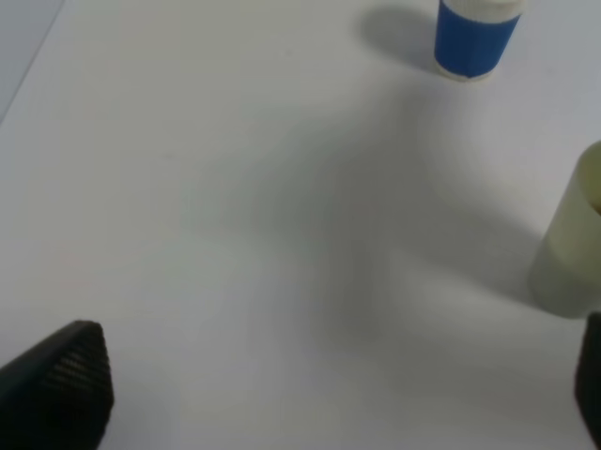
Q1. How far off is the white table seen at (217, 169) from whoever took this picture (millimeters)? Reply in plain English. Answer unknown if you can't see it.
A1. Seen from the camera, the white table seen at (217, 169) lies at a depth of 431 millimeters.

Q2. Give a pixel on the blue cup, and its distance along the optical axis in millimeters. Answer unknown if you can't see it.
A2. (476, 38), 443 millimeters

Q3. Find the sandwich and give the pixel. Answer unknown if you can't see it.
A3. unknown

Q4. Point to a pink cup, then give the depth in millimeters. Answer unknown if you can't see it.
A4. unknown

